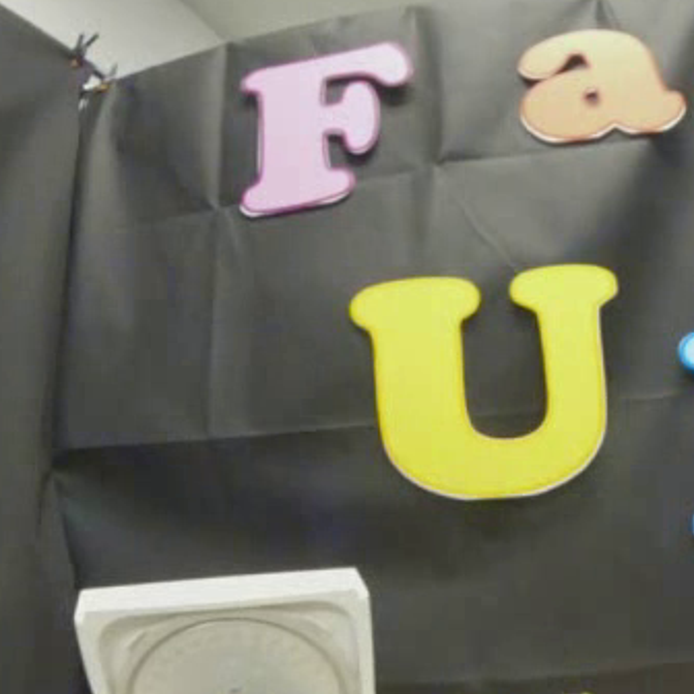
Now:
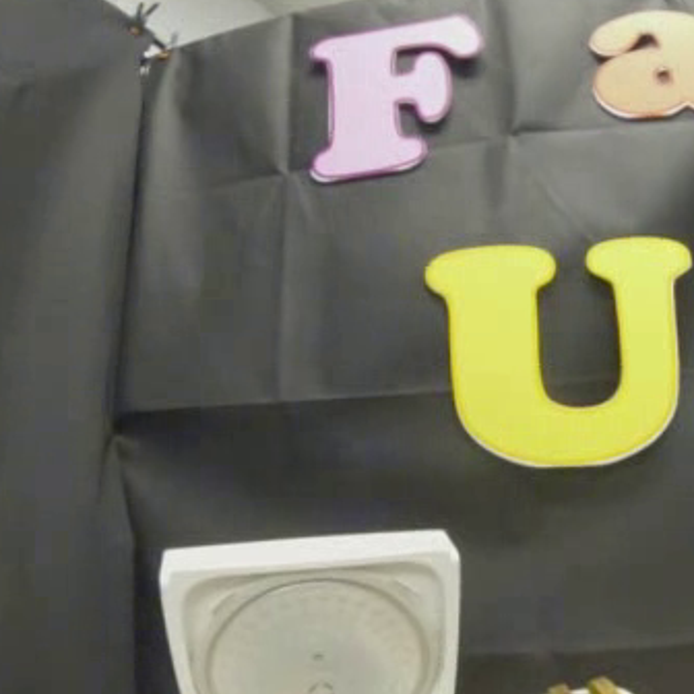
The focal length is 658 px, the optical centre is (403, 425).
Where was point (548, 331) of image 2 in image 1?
[473, 363]
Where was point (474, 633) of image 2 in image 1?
[400, 666]
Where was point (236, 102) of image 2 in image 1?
[170, 135]
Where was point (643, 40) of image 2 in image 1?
[572, 61]
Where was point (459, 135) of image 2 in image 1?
[386, 165]
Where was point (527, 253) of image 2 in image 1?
[451, 284]
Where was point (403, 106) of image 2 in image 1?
[332, 137]
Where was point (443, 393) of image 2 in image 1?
[369, 427]
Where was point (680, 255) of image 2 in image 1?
[606, 281]
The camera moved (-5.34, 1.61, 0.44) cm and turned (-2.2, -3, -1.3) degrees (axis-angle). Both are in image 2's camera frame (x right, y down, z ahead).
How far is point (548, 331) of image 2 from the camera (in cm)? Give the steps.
In image 1: (473, 363)
Lens distortion: too large to triangulate
Depth: about 87.0 cm
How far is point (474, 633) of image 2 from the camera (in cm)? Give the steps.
In image 1: (400, 666)
Lens distortion: too large to triangulate
Depth: about 87.7 cm
